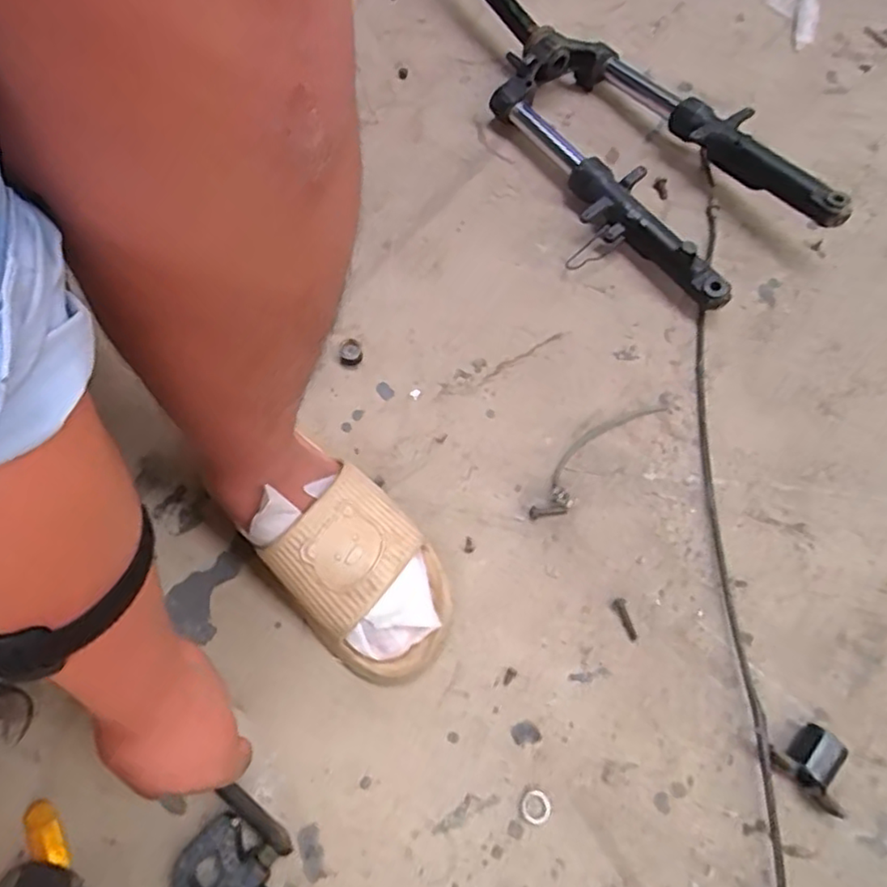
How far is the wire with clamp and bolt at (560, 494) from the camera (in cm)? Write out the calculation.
Endpoints: (649, 406), (534, 521)
True span ≈ 15.2 cm
Apparent span = √((649 − 534)² + (521 − 406)²) = 163 px
Focal length ≈ 640 px
Depth = focal length × true span / apparent span = 640 × 15.2 / 163 = 59.7 cm
